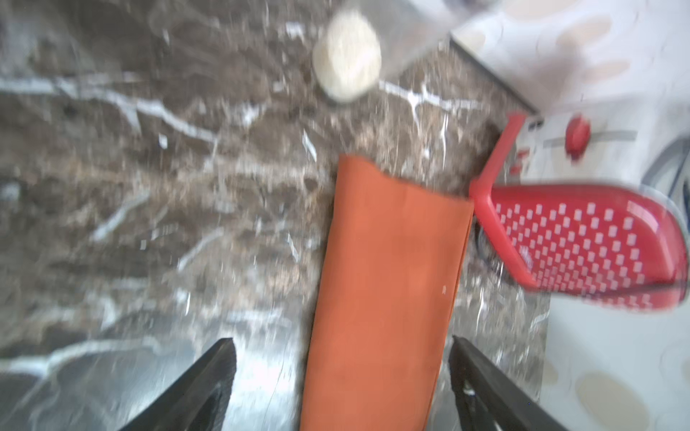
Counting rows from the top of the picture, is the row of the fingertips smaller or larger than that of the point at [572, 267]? The row number is larger for the fingertips.
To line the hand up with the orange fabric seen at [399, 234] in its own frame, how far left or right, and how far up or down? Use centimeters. The gripper should go 6.9 cm right and 6.3 cm down.
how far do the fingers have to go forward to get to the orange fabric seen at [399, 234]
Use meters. Close to 0.187 m.
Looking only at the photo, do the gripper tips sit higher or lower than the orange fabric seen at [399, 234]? The gripper tips are lower in the photo.
